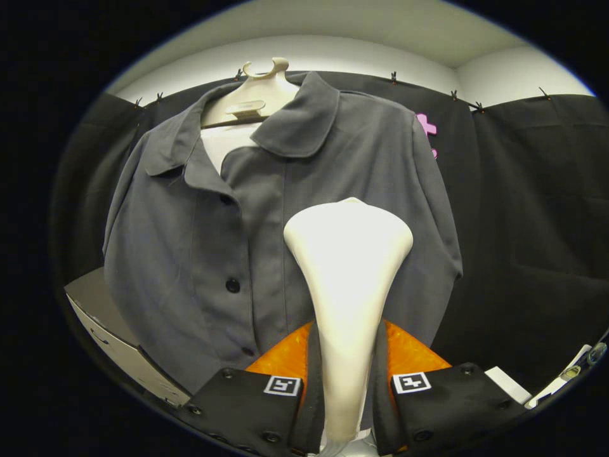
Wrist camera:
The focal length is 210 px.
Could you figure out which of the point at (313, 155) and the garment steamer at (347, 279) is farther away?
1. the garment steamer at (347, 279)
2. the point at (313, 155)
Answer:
2
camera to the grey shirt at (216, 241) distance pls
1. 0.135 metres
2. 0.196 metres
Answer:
2
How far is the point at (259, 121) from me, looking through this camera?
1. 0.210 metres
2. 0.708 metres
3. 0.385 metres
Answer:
1
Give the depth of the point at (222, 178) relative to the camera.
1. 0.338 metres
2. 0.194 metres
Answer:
2
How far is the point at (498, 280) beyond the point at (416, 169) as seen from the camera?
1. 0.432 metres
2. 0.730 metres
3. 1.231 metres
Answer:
1
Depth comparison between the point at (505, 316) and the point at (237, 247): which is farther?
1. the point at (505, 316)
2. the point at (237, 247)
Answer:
1
